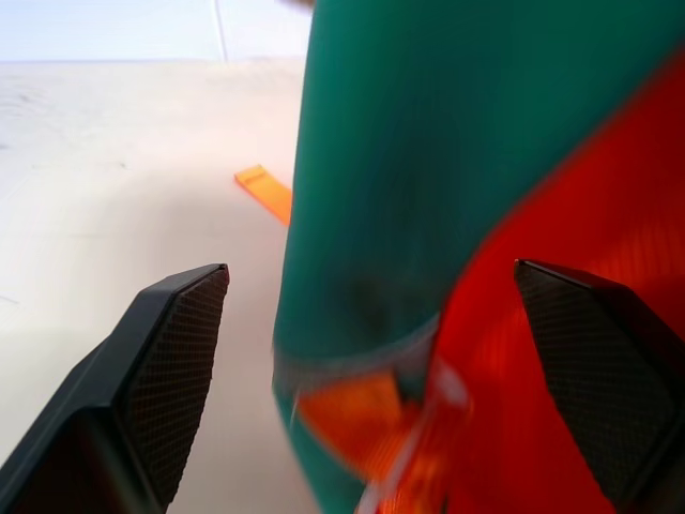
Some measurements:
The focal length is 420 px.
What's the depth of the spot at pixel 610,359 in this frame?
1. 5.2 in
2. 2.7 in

2

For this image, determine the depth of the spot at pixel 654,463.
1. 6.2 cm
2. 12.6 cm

1

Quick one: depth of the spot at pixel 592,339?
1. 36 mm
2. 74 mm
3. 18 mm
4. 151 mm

2

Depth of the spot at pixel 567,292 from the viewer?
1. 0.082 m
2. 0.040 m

1

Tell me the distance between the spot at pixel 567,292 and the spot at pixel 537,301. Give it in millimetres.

12 mm.

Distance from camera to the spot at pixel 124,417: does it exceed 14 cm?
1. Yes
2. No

2

